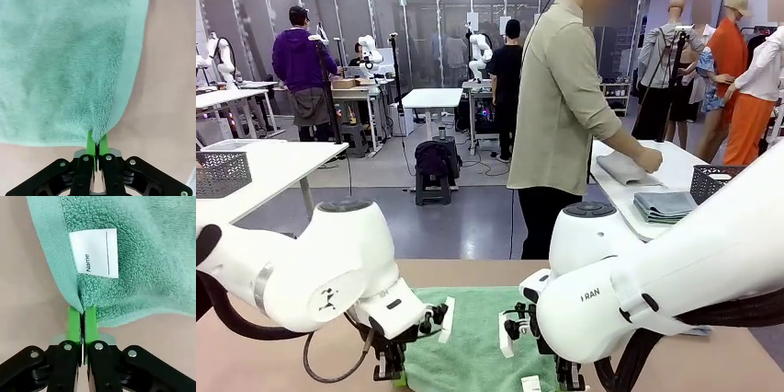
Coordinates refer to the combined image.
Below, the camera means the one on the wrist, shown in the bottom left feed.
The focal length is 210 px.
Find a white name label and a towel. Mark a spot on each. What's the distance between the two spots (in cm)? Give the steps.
White name label: pixel (94, 253), depth ≈ 13.5 cm
Towel: pixel (148, 214), depth ≈ 13.8 cm
Gap across the image ≈ 4.9 cm
Depth gap = 13.8 - 13.5 = 0.3 cm
Total distance = √(gap across the image² + depth gap²) = √(4.9² + 0.3²) = 4.9 cm
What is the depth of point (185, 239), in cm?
14.7
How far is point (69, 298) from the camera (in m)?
0.14
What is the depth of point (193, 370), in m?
0.22
